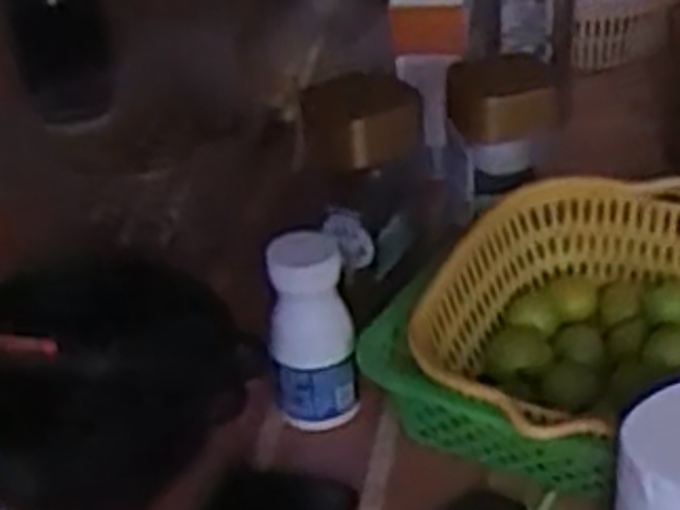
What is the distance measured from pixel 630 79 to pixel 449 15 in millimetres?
254

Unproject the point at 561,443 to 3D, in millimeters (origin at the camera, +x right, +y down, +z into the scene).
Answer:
(114, 97, 670)

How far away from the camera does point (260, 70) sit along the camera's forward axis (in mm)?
1044

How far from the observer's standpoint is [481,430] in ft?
2.24

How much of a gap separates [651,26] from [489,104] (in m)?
0.37

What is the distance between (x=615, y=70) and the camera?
110.2 cm

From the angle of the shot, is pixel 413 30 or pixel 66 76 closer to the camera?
pixel 413 30

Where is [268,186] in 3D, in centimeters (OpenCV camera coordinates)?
(-4.8, -4.6, 92.5)

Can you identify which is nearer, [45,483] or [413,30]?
[45,483]

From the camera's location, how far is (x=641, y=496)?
0.52 meters

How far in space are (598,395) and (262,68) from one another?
1.464 feet

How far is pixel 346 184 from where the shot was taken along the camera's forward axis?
867 millimetres

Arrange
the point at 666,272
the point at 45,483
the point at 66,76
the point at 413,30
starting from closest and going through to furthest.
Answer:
the point at 45,483 < the point at 666,272 < the point at 413,30 < the point at 66,76

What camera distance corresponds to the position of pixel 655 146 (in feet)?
3.62

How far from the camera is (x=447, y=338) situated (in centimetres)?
71.9

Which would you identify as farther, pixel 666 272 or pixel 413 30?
pixel 413 30

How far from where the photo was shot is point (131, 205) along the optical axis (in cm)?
85.1

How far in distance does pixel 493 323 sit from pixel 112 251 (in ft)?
0.88

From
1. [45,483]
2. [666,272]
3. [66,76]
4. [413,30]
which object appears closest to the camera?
[45,483]

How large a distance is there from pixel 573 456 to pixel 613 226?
0.16m

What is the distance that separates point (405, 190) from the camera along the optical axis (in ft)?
2.89

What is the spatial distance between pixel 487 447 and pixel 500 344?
70 mm

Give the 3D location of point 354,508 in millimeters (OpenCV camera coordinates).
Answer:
(7, 133, 686)
